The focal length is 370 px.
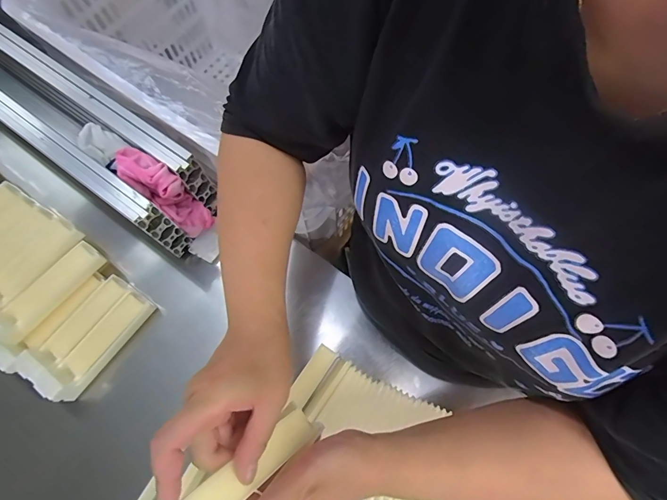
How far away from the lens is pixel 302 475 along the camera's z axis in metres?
0.25

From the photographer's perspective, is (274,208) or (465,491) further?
(274,208)

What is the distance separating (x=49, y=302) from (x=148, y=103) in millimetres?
279

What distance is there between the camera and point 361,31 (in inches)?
8.15

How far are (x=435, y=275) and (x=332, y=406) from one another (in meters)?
0.24

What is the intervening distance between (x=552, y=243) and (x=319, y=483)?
21.0 cm

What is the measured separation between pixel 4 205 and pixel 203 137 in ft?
1.07

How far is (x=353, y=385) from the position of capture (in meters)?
0.43

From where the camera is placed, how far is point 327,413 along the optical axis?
16.67 inches

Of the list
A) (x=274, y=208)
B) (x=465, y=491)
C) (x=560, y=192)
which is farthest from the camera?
(x=274, y=208)

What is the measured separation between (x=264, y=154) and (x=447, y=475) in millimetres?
286

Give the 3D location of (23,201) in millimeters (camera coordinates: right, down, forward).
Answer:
(-426, -67, 513)

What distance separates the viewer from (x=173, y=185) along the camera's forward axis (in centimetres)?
42.6

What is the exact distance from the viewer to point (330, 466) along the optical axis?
25.7 centimetres

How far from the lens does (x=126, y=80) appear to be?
0.45 meters

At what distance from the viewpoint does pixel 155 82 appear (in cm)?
44.7

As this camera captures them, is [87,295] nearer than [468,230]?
No

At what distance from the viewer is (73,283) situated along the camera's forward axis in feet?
1.57

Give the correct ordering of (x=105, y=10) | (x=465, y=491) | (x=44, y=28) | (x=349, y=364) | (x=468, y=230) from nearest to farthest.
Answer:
(x=468, y=230) → (x=465, y=491) → (x=349, y=364) → (x=44, y=28) → (x=105, y=10)

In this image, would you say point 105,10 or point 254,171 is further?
point 105,10

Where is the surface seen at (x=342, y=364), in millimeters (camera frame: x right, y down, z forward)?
(10, 137, 445)

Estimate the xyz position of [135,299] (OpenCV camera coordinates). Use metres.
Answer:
(-0.256, 0.065, 0.484)

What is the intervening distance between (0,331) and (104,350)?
0.358 feet
